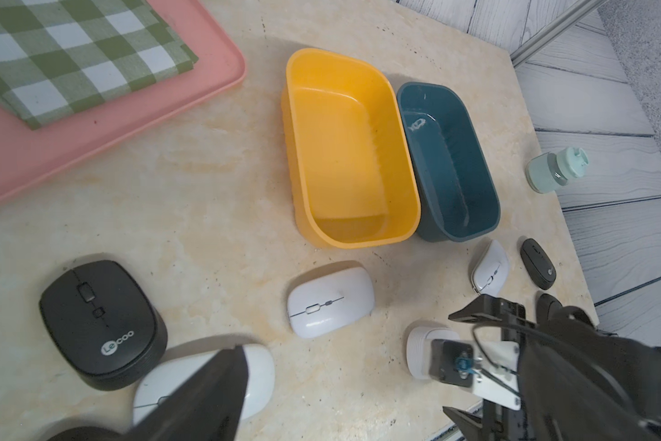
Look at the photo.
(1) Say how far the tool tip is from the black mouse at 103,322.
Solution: That's about 10.2 inches.
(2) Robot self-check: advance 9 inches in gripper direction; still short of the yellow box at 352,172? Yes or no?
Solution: Yes.
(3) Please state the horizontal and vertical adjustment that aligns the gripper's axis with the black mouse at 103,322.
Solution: Shift 8.3 inches left and 4.3 inches down.
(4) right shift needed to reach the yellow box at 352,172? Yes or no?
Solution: No.
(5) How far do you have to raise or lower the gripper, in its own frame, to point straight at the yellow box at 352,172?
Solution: Move 3.9 inches down.
